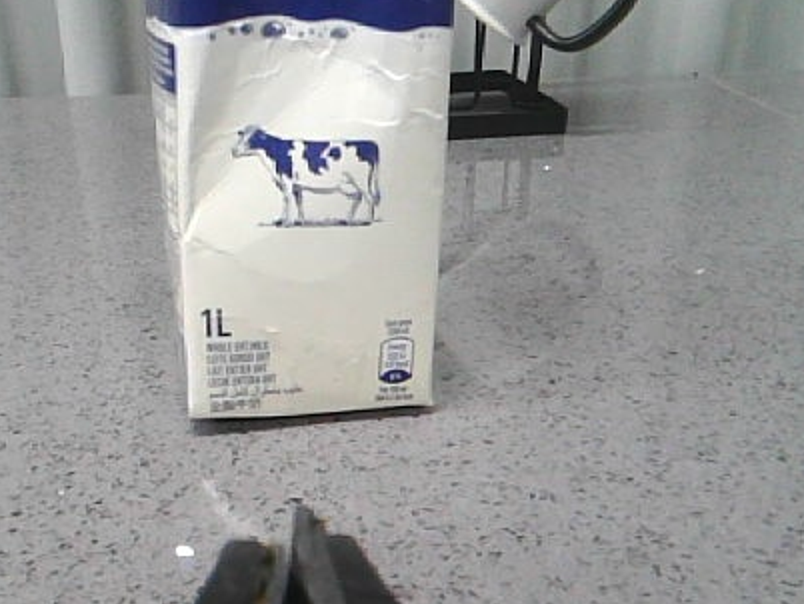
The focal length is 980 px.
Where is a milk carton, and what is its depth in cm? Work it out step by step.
Location: (303, 51)
Edge pixels: (163, 179), (443, 179)
Size in the image = 443 - 163 = 280 px
Real size ≈ 7.4 cm
Depth = focal length × real size / size in the image = 980 × 7.4 / 280 = 25.9 cm
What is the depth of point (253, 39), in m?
0.240
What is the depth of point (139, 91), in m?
0.736
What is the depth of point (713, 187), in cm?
48.5
